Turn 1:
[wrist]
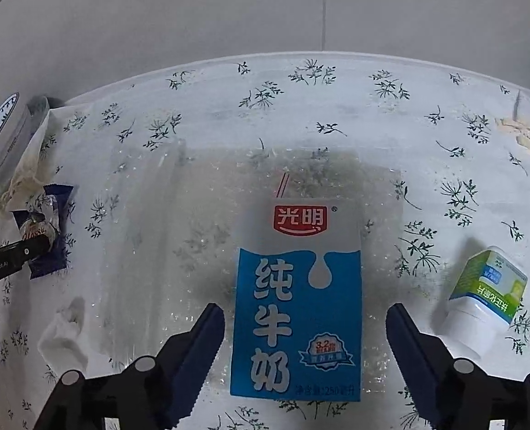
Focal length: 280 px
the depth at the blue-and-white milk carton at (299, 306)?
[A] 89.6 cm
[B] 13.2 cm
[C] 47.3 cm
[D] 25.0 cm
[B] 13.2 cm
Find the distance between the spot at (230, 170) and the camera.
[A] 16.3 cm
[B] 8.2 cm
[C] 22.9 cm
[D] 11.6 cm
[C] 22.9 cm
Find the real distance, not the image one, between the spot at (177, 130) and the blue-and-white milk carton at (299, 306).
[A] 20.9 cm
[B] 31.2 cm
[A] 20.9 cm
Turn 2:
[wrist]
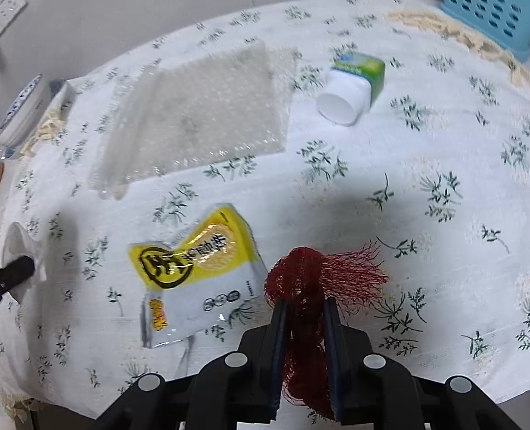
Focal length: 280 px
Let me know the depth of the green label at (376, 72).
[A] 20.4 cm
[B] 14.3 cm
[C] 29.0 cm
[A] 20.4 cm
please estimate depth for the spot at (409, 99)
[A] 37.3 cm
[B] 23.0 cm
[B] 23.0 cm
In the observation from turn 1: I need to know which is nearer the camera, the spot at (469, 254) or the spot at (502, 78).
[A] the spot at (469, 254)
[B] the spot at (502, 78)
[A] the spot at (469, 254)
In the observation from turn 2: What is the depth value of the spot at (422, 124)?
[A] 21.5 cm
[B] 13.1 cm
[A] 21.5 cm
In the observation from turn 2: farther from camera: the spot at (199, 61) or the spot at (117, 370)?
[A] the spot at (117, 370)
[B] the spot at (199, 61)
[B] the spot at (199, 61)
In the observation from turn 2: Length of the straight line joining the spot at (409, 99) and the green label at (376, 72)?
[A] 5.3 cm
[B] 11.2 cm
[A] 5.3 cm
